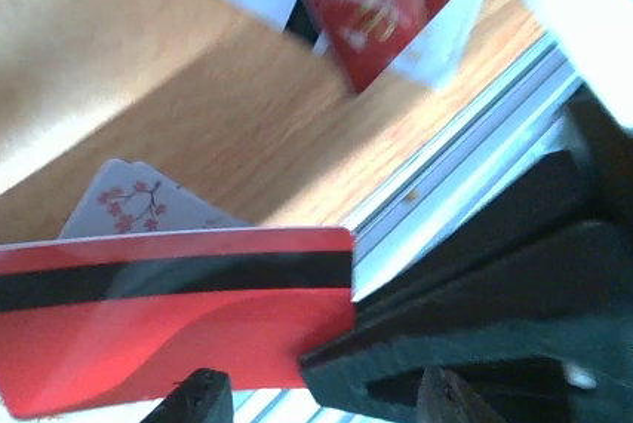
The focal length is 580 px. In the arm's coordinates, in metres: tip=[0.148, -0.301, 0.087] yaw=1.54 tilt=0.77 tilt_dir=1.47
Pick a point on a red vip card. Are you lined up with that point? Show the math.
Red vip card: at (86, 324)
Where the gripper would land if it went straight down: (196, 292)
Gap right in the image ≈ -0.019 m
Gap up in the image ≈ -0.005 m
Image right, in the arm's axes = (cos(yaw), sin(yaw)) = (cos(1.54), sin(1.54)) = (0.031, 1.000)
Image up, in the arm's axes = (-sin(yaw), cos(yaw)) = (-1.000, 0.031)
Move = gap right × image right + gap up × image up = -0.019 × (0.031, 1.000) + (-0.005) × (-1.000, 0.031) = (0.004, -0.019) m
New position = tip + move = (0.148, -0.301) + (0.004, -0.019) = (0.152, -0.320) m
Distance to move = √(0.004² + (-0.019)²) = 0.019 m
Lined up (within 0.02 m)? 0.019 < 0.02, so yes
